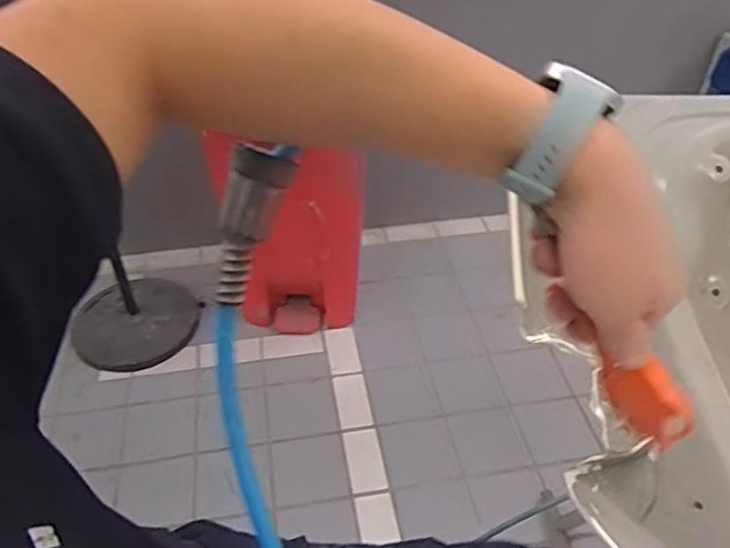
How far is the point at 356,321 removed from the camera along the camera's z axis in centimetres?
216.6

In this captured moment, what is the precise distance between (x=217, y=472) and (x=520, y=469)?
0.833m

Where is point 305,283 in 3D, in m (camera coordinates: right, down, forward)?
(-0.191, 0.030, 2.005)

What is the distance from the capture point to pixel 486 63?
30.1 centimetres

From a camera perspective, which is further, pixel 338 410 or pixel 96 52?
pixel 338 410

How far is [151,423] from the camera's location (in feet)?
5.999

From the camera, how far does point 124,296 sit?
2.134 meters

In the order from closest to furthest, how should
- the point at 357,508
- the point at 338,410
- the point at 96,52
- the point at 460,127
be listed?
the point at 96,52, the point at 460,127, the point at 357,508, the point at 338,410

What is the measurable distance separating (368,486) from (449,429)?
11.74 inches

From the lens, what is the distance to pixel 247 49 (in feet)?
0.989

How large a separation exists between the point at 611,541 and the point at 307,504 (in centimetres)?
124.3

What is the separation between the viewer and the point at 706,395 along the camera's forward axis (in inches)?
21.10

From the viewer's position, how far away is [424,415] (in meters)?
1.884

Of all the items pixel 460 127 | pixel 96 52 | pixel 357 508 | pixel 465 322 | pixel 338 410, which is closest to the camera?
pixel 96 52

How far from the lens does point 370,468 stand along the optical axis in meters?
1.765

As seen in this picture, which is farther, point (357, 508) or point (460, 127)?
point (357, 508)

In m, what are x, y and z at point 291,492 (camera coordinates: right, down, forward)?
(-0.197, 0.589, 1.691)

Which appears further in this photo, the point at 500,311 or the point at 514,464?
the point at 500,311

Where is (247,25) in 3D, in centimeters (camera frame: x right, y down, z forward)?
(-5.5, -11.6, 29.4)

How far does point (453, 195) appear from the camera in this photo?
2.613 m

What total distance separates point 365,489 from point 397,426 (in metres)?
0.221

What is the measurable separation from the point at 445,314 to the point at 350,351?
374mm

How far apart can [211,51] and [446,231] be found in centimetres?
231.9
